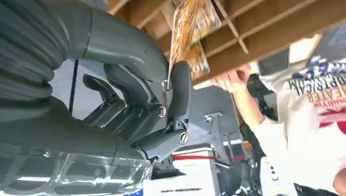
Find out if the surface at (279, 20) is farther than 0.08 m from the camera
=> Yes
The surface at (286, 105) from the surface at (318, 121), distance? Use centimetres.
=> ~12.7 cm
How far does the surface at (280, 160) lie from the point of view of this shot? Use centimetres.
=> Close to 70.0 cm.
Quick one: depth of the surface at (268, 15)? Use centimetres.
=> I'd say 17.4 cm.
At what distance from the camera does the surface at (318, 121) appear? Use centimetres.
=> Maybe 69.7 cm.
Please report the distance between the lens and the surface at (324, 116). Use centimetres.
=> It's about 69.7 cm away.
